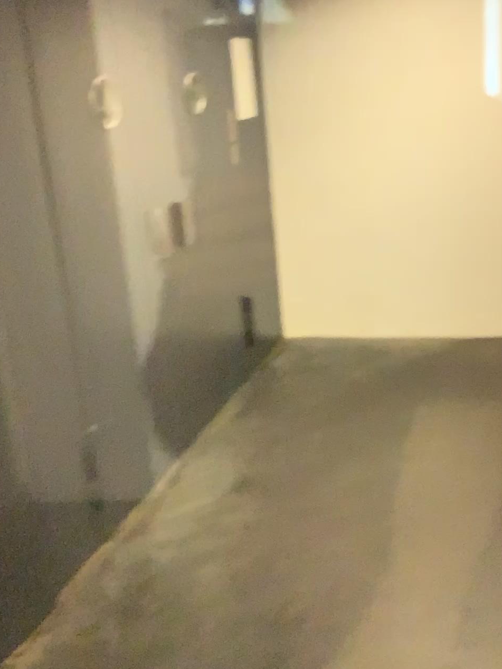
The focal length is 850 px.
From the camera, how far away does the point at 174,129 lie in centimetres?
397

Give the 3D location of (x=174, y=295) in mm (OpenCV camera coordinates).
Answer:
(-346, -179, 3915)

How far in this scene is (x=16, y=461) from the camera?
8.98ft

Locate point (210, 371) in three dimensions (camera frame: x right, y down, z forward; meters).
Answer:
(-0.20, 0.18, 4.28)

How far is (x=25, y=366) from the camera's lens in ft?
9.10

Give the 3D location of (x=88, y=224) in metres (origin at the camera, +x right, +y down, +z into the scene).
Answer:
(-0.60, -0.40, 3.14)

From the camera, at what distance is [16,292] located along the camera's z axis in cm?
272

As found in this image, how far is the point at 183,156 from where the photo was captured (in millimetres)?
4129

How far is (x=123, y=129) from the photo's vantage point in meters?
3.40

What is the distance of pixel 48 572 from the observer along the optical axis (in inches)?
114

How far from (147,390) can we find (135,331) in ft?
0.92

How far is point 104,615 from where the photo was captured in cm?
276

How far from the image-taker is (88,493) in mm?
3197
